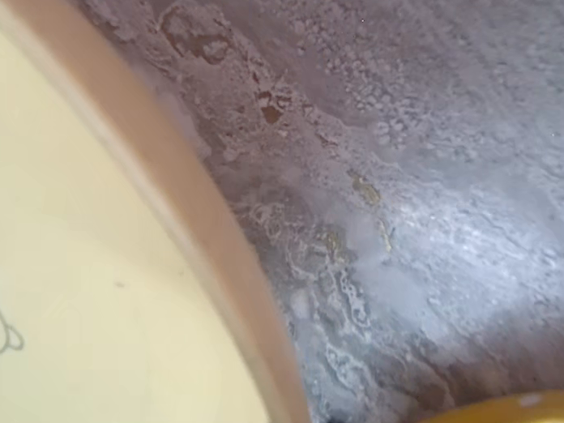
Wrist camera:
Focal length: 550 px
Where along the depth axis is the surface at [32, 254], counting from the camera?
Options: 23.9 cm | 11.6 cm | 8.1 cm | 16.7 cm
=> 11.6 cm
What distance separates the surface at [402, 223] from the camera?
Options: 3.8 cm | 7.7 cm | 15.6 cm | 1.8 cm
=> 15.6 cm
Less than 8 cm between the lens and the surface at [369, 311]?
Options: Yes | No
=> No
